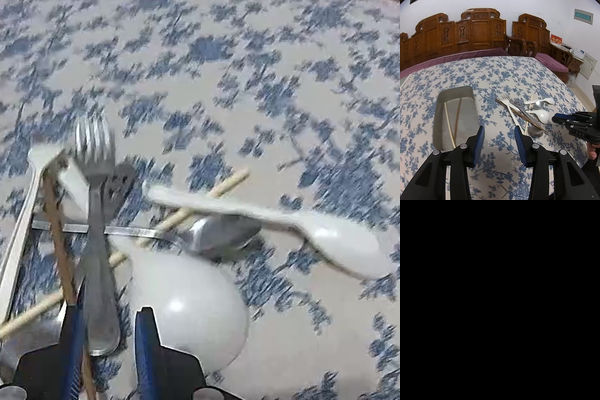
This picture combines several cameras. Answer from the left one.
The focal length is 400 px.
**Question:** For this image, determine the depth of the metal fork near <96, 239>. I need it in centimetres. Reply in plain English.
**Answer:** Seen from the camera, the metal fork near <96, 239> lies at a depth of 21.9 centimetres.

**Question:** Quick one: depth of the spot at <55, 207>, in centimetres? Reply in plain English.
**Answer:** Measured from the camera, the spot at <55, 207> is 23.0 centimetres away.

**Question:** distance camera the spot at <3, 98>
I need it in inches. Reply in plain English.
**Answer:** The estimated depth of the spot at <3, 98> from the camera is 13.3 inches.

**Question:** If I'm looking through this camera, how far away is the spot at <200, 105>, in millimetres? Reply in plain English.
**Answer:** From where the picture was taken, the spot at <200, 105> is about 316 millimetres away.

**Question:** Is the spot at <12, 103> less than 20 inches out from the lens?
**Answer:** Yes

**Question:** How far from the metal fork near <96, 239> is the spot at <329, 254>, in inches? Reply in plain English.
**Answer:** Measured point to point, the spot at <329, 254> and the metal fork near <96, 239> are 5.1 inches apart.

